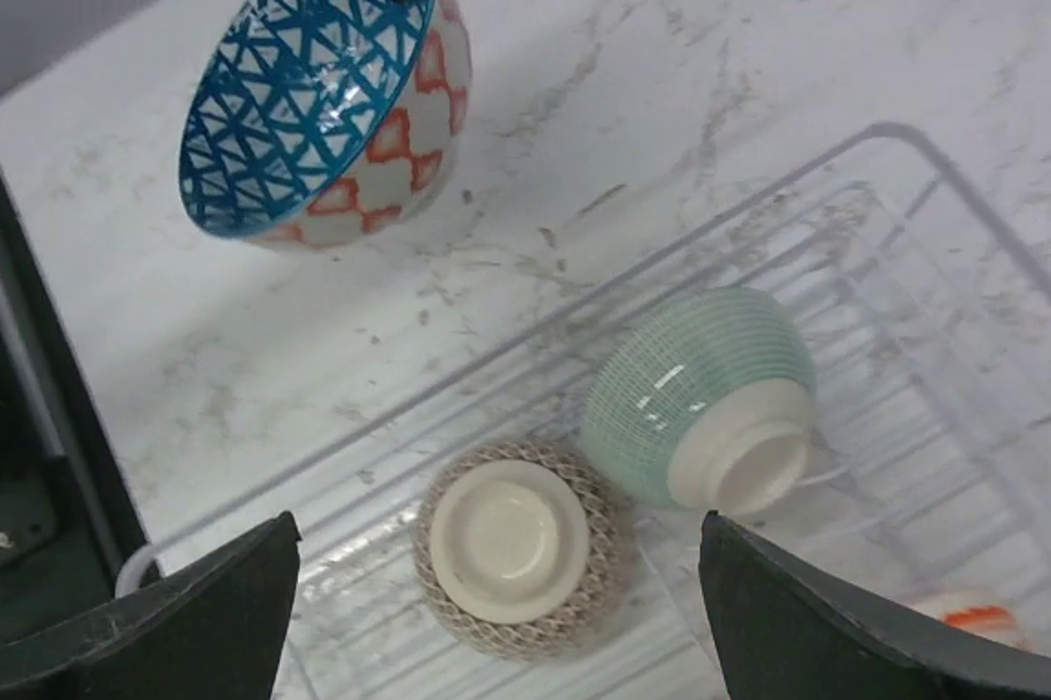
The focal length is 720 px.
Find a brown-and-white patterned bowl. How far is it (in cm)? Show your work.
Pixel: (602, 536)
Edge pixels: (521, 441), (521, 658)
Size in pixels = 658 - 441 = 217 px
Physical size ≈ 10.3 cm
Distance = focal length · physical size / size in pixels = 720 · 10.3 / 217 = 34.2 cm
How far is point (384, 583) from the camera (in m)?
0.408
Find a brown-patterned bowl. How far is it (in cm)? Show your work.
Pixel: (543, 481)
Edge pixels: (521, 441), (521, 658)
Size in pixels = 658 - 441 = 217 px
Physical size ≈ 10.3 cm
Distance = focal length · physical size / size in pixels = 720 · 10.3 / 217 = 34.2 cm
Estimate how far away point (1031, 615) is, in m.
0.352
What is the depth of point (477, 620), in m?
0.319
